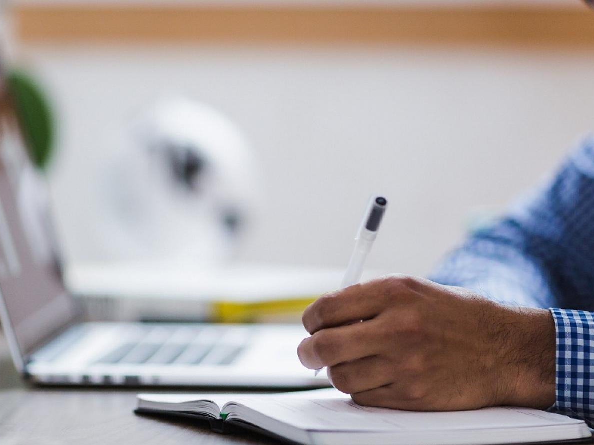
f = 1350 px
The length of the notebook page at (394, 418) is about 0.203 m.
A straight line from the pen at (364, 242) to the notebook page at (394, 418) would be 0.128 m long.
Along the camera's viewing axis, the pen at (364, 242) is 0.865 m out.
